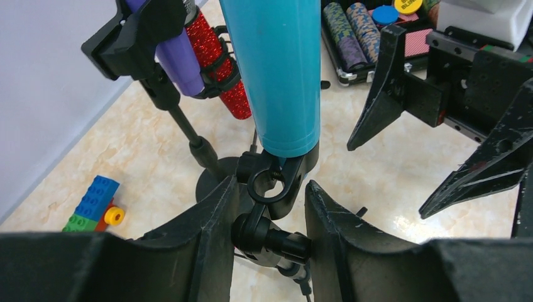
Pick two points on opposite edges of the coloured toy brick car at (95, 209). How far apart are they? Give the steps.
Actual size ≈ 6.4 cm
Opposite edges: (81, 201), (118, 224)
Apparent size = √((118 - 81)² + (224 - 201)²) = 44 px
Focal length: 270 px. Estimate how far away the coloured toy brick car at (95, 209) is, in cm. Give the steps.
Distance = focal length · actual size / apparent size = 270 · 6.4 / 44 = 39.3 cm
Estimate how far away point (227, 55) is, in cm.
31.9
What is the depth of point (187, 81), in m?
0.255
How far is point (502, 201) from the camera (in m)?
0.370
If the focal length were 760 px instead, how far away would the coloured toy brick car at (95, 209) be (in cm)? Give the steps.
Distance = focal length · actual size / apparent size = 760 · 6.4 / 44 = 110.5 cm
